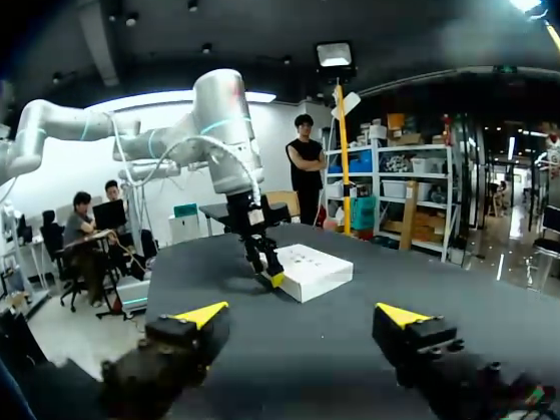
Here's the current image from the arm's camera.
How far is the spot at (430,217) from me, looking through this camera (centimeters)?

217.5 cm.

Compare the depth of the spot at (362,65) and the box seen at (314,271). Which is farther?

The spot at (362,65).

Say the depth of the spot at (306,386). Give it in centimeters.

18.1 cm.

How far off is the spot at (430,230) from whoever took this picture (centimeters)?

219.6 cm.

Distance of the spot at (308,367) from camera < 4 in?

No.

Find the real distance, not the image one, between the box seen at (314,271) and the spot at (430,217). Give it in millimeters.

2541 mm.

